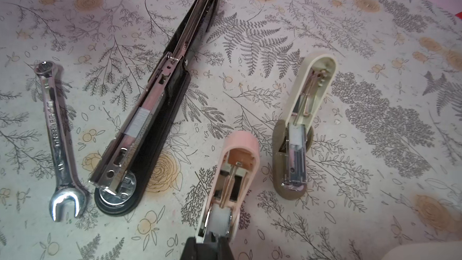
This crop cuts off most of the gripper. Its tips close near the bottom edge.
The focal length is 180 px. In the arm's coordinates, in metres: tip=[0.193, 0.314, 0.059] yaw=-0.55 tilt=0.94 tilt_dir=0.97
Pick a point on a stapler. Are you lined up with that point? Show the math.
Stapler: at (293, 131)
Where the gripper would land, going straight down: (205, 248)
Offset right in the image ≈ 0.080 m
Offset up in the image ≈ 0.083 m
Image right, in the arm's axes = (cos(yaw), sin(yaw)) = (cos(-0.55), sin(-0.55)) = (0.853, -0.523)
Image up, in the arm's axes = (-sin(yaw), cos(yaw)) = (0.523, 0.853)
Move = offset right · image right + offset up · image up = 0.080 · (0.853, -0.523) + 0.083 · (0.523, 0.853) = (0.112, 0.029) m
Target = tip + move = (0.193, 0.314) + (0.112, 0.029) = (0.305, 0.343) m
Length of the move = √(0.112² + 0.029²) = 0.116 m
Lined up (within 0.02 m)? 0.116 ≥ 0.02, so no
